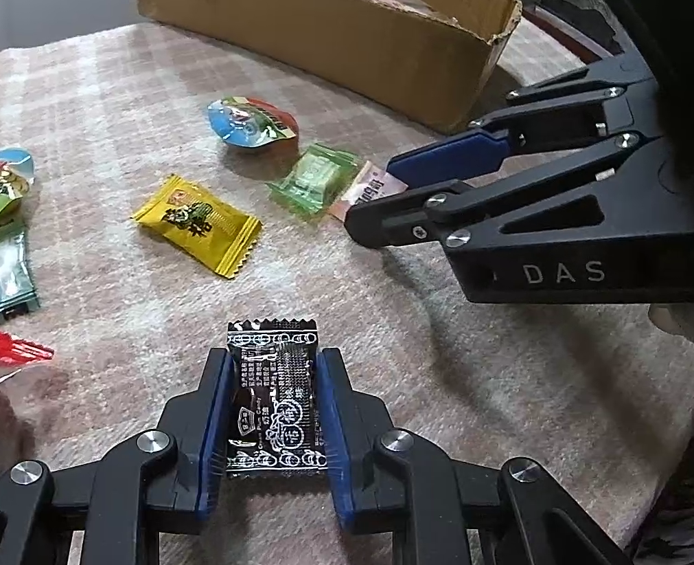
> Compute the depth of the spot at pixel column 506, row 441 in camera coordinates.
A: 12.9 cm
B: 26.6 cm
A
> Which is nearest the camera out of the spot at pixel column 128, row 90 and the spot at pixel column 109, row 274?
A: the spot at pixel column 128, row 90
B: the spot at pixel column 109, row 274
B
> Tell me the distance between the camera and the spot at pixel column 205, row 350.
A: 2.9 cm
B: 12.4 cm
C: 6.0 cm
B
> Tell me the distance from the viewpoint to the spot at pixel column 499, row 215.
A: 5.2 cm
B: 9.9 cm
B
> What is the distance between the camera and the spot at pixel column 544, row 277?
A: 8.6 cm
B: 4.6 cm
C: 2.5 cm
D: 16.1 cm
A
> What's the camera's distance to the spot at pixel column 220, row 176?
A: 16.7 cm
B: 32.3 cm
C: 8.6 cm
A
